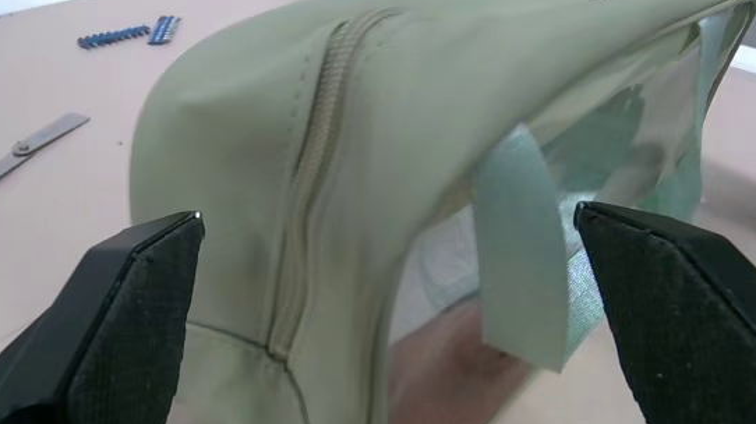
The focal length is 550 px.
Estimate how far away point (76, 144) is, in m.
0.350
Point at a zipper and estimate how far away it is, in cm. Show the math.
Location: (345, 45)
Endpoints: (272, 313), (369, 12)
Span in the image = √((369 - 272)² + (313 - 12)²) = 316 px
True span ≈ 7.0 cm
Depth = focal length × true span / span in the image = 550 × 7.0 / 316 = 12.2 cm
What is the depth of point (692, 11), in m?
0.143
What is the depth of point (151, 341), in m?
0.078
